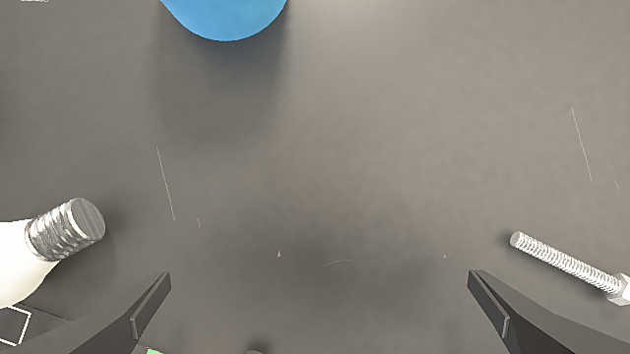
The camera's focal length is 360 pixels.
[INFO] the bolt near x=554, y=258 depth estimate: 5.1 inches.
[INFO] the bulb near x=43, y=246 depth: 4.7 inches.
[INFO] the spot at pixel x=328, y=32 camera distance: 5.5 inches.
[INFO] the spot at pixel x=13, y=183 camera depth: 5.5 inches.
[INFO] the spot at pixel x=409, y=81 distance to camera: 5.5 inches.
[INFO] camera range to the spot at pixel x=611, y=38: 5.5 inches.
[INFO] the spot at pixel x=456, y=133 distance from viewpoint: 5.4 inches.
